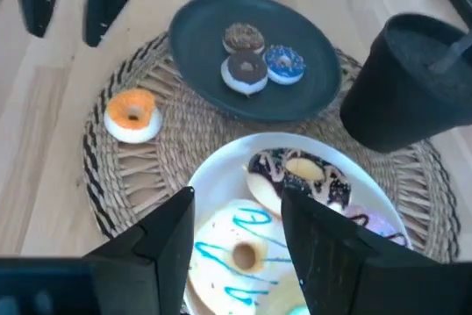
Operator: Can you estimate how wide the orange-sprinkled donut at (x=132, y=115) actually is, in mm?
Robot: Somewhere near 45 millimetres.
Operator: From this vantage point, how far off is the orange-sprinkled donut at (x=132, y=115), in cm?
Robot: 25.2 centimetres or so.
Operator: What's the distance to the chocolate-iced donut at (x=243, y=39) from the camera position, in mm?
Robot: Roughly 322 millimetres from the viewpoint.
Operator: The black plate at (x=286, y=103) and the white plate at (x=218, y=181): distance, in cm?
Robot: It comes to 12.2 centimetres.
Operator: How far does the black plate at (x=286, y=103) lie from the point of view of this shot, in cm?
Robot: Close to 30.5 centimetres.
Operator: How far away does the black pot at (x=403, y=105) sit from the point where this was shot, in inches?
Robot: Estimated at 9.8 inches.
